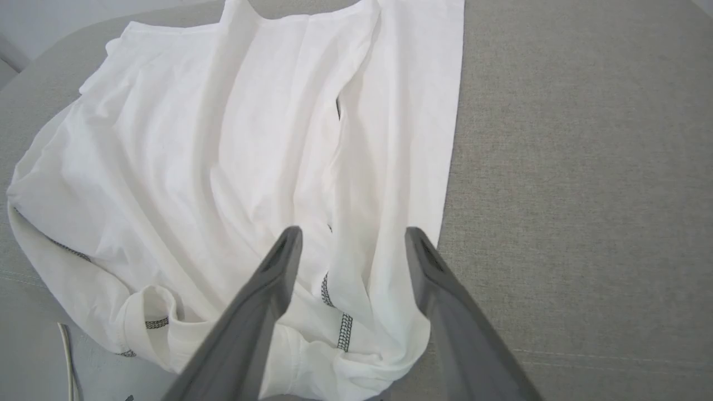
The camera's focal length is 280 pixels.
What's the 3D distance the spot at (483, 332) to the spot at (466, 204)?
14.0 cm
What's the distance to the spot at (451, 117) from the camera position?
22.3 cm
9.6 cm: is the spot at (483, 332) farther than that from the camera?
No
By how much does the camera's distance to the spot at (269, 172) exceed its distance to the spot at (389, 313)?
6.0 cm
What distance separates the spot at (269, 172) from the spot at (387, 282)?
12.5 cm
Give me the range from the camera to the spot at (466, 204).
19.3 cm
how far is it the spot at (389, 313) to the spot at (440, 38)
26.3 cm
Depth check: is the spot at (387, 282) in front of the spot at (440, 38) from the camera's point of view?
Yes
